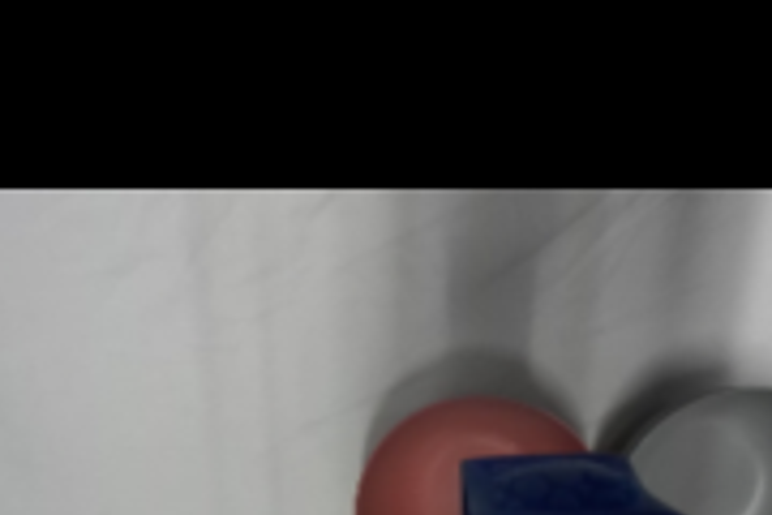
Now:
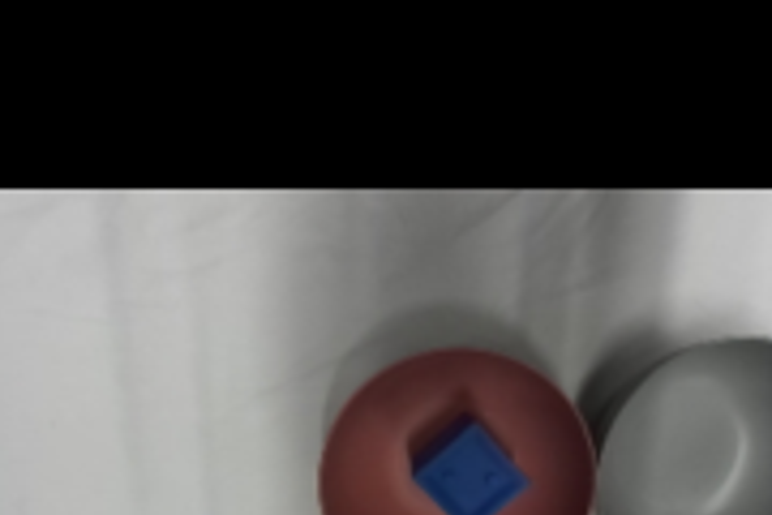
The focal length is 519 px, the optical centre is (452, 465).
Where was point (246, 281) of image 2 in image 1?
[298, 330]
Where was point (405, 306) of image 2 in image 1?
[437, 352]
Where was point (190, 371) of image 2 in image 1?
[249, 407]
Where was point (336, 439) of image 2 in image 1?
[372, 475]
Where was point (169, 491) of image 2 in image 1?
[229, 510]
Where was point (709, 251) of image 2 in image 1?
[730, 300]
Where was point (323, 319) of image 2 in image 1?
[364, 363]
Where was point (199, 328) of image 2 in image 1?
[257, 371]
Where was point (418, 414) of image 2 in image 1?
[447, 449]
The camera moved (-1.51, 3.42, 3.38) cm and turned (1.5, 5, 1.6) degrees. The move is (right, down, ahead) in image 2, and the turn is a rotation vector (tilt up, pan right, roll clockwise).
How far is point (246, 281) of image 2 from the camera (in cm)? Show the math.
Same point in image 1: (298, 330)
Lens distortion: small
With the camera's turn undone = (298, 330) rotated by (-1.5, -5, -1.6) degrees = (245, 346)
Shift in y = 346 - 281 = 65 px
Pixels from centre = 346 - 465 = -119 px
Depth = (focal length · move down - pixels from centre · move ahead) / shift = (519 · 3.42 - (-119) · 3.38) / 65 = (1774.98 - (-402.22)) / 65 = 2177.2 / 65 = 33.5 cm
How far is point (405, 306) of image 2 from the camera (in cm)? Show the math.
Same point in image 1: (437, 352)
Lens distortion: small
With the camera's turn undone = (437, 352) rotated by (-1.5, -5, -1.6) degrees = (389, 367)
Shift in y = 367 - 306 = 61 px
Pixels from centre = 367 - 465 = -98 px
Depth = (focal length · move down - pixels from centre · move ahead) / shift = (519 · 3.42 - (-98) · 3.38) / 61 = (1774.98 - (-331.24)) / 61 = 2106.22 / 61 = 34.5 cm
